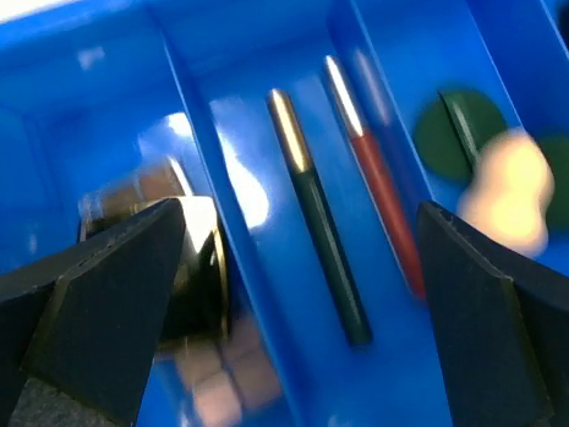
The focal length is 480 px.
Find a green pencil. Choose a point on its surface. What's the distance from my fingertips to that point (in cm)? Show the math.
Where the fingertips would meet: pixel (297, 211), depth ≈ 14.9 cm
Green pencil: pixel (318, 214), depth ≈ 23.5 cm
Forward = object depth - fingertip depth = 23.5 - 14.9 = 8.6 cm
Right of the fingertips ≈ 0.7 cm
Down from the fingertips ≈ 1.3 cm
Straight-line distance = √(forward² + right² + down²) = √(8.6² + 0.7² + 1.3²) = 8.7 cm
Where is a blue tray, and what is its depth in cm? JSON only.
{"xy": [282, 0], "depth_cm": 22.1}
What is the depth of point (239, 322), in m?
0.222
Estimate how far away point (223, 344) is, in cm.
22.4
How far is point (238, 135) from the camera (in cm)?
25.2
